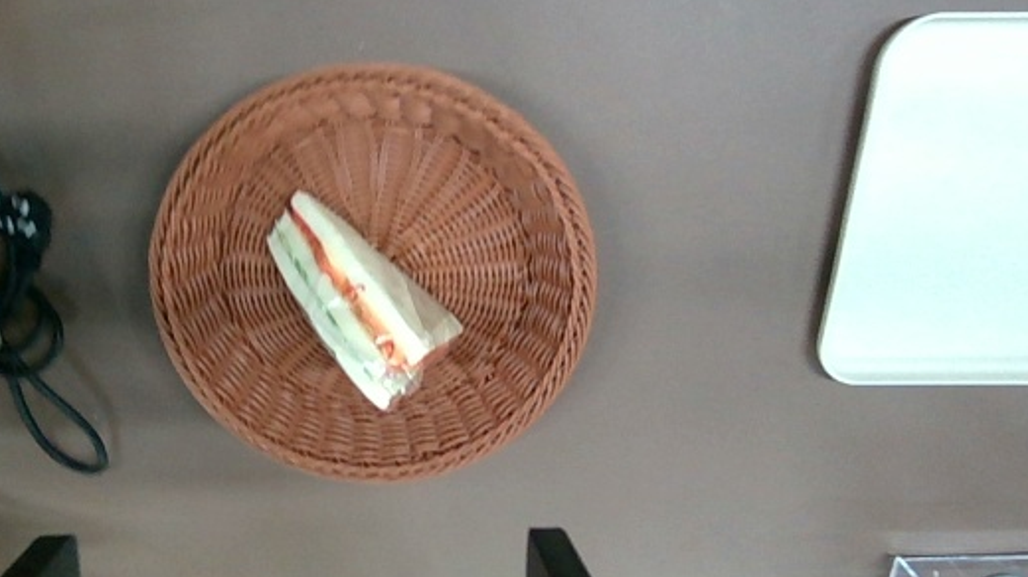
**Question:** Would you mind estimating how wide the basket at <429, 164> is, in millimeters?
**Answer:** 289 millimeters

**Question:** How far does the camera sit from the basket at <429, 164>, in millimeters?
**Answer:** 513 millimeters

